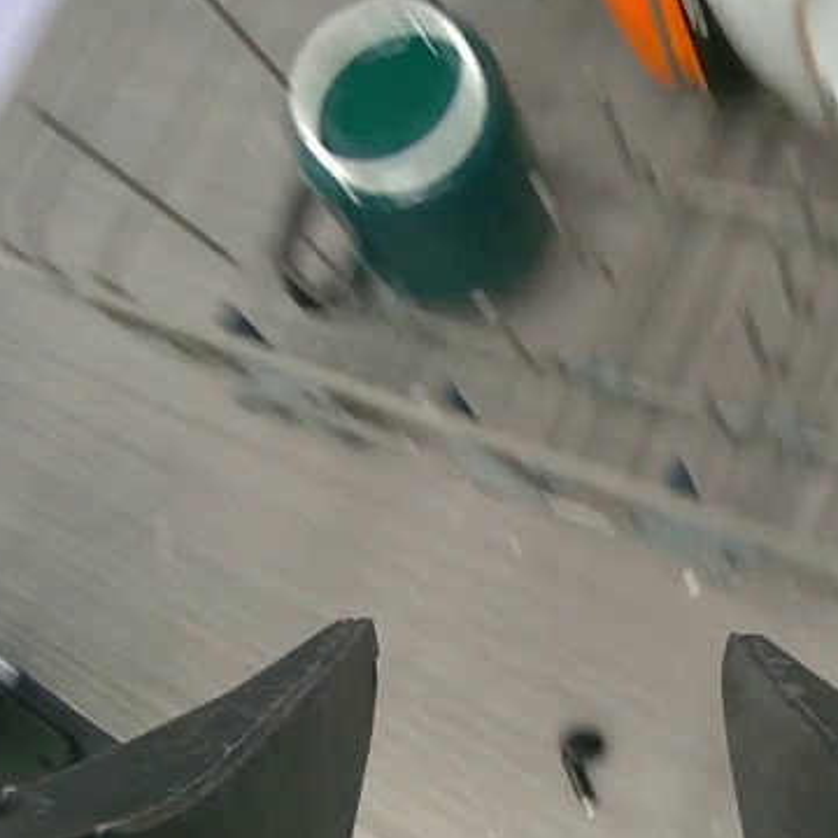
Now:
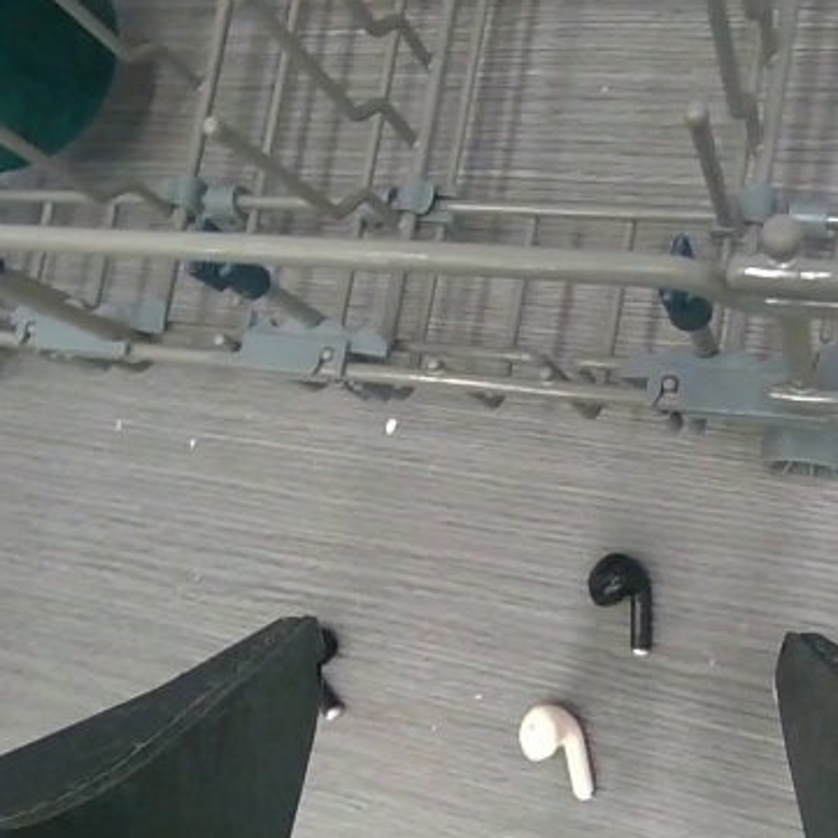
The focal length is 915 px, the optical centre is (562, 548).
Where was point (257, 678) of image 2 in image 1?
on the gripper
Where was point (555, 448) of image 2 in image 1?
[828, 638]
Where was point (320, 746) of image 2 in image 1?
[567, 827]
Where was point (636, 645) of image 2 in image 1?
out of view
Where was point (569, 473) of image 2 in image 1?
[835, 663]
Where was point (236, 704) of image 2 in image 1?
on the gripper
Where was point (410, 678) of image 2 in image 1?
[659, 793]
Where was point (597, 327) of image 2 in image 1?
out of view
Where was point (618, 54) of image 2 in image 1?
out of view
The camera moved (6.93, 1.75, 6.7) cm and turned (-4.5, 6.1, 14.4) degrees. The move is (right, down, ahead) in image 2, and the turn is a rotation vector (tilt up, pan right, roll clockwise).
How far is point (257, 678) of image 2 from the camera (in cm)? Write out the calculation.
Match in image 1: it moves with the camera, so can't triangulate
Estimated depth: about 12.2 cm
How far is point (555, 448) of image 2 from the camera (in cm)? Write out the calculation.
Match in image 1: (828, 638)
Lens distortion: small
Without the rotation = (828, 638) rotated by (4.5, -6.1, -14.4) degrees = (730, 510)
Shift in x = 730 - 555 = 175 px
Pixels from centre = 730 - 562 = 168 px
Depth = (focal length * move right - pixels from centre * move ahead) / shift = (915 * 6.93 - 168 * 6.7) / 175 = (6340.95 - 1125.6) / 175 = 5215.35 / 175 = 29.8 cm
